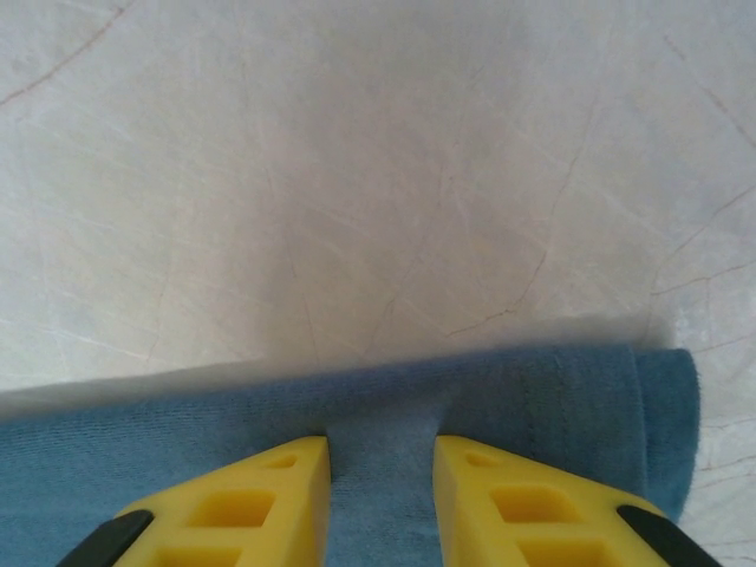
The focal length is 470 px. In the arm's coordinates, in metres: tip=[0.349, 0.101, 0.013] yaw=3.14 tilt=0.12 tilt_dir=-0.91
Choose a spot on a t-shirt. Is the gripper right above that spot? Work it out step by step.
T-shirt: at (508, 414)
Where the gripper would land: (380, 460)
Error right in the image ≈ 0.023 m
Error up in the image ≈ 0.013 m
Image right, in the arm's axes = (cos(yaw), sin(yaw)) = (cos(3.14), sin(3.14)) = (-1.000, 0.002)
Image up, in the arm's axes = (-sin(yaw), cos(yaw)) = (-0.002, -1.000)
Move = error right * image right + error up * image up = 0.023 * (-1.000, 0.002) + 0.013 * (-0.002, -1.000) = (-0.023, -0.013) m
Target = tip + move = (0.349, 0.101) + (-0.023, -0.013) = (0.326, 0.088) m
Length of the move = sqrt((-0.023)^2 + (-0.013)^2) = 0.026 m
Lined up (within 0.02 m)? 0.026 >= 0.02, so no
